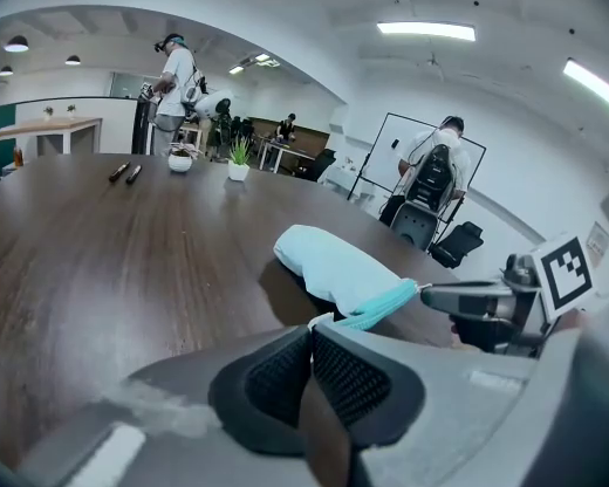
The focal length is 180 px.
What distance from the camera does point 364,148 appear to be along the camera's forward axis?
2956mm

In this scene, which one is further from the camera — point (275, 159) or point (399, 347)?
point (275, 159)

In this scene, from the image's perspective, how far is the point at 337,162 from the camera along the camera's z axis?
3359 millimetres

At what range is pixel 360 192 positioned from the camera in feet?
9.232

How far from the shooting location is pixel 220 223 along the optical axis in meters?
0.275

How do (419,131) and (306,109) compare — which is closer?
(419,131)

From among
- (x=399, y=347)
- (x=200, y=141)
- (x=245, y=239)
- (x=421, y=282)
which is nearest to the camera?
(x=399, y=347)

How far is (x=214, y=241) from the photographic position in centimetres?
23.3

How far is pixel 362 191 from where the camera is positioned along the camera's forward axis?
2.942 meters

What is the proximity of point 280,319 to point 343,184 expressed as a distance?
3135 millimetres

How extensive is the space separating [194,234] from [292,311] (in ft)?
0.563

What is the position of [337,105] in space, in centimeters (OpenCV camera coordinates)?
(69.6, -289.4, 308.8)

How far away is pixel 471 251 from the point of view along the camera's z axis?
6.611ft

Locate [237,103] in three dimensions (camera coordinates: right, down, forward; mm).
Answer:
(-2057, -4212, 4277)

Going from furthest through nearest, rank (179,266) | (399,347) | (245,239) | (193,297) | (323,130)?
(323,130) → (245,239) → (179,266) → (193,297) → (399,347)

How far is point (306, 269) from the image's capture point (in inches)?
8.25

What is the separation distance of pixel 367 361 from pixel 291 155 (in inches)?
187.78

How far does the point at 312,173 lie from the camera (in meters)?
3.249

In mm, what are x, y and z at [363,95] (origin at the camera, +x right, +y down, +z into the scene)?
(1167, -2933, 2751)

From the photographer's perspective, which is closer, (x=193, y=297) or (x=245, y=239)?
(x=193, y=297)

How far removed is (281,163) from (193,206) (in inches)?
186.69

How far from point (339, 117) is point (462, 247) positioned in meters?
3.269

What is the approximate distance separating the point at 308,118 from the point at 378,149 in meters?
2.851
